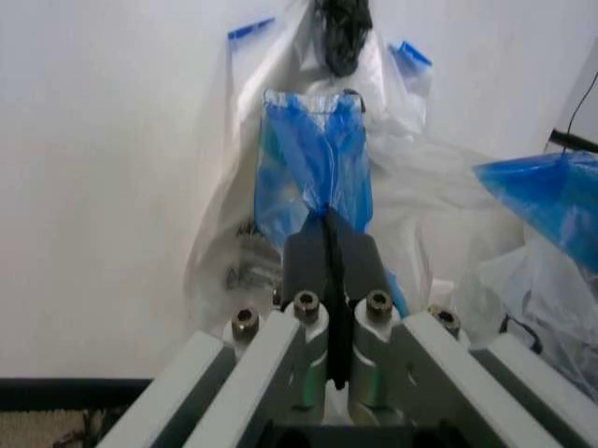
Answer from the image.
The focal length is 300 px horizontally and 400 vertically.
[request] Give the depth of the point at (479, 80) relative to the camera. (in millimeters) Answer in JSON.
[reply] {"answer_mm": 516}
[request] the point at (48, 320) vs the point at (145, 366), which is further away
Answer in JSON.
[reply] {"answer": "point at (145, 366)"}
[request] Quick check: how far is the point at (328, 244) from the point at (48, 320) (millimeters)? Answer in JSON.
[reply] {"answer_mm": 512}
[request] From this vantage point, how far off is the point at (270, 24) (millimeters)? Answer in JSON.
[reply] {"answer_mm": 370}
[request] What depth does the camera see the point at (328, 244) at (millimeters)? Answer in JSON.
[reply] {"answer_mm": 115}
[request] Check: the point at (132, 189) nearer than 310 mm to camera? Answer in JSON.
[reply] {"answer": false}
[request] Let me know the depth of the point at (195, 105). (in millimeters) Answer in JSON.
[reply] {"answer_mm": 407}
